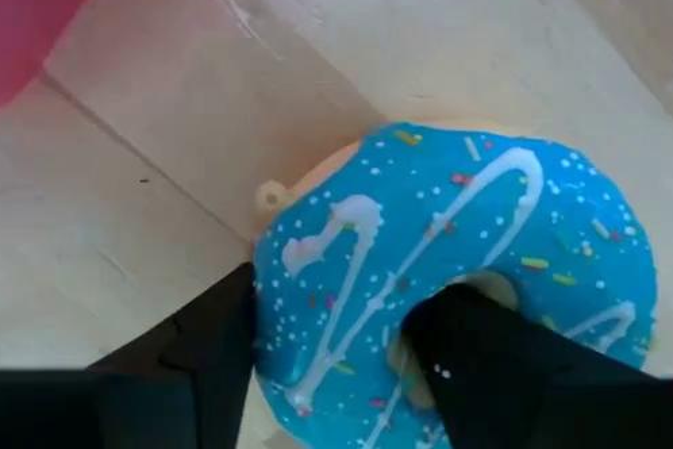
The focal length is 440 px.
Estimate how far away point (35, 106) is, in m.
0.098
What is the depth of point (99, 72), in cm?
9.6
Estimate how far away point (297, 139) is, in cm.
9.9
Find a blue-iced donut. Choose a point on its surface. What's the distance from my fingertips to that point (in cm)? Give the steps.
Where the fingertips would meet: at (337, 285), depth ~ 10.9 cm
Blue-iced donut: at (445, 204), depth ~ 7.3 cm
Forward = object depth - fingertip depth = 7.3 - 10.9 = -3.6 cm
Right of the fingertips ~ 1.4 cm
Down from the fingertips ~ -1.9 cm
Total distance = sqrt(forward**2 + right**2 + down**2) = sqrt((-3.6)**2 + 1.4**2 + (-1.9)**2) = 4.3 cm
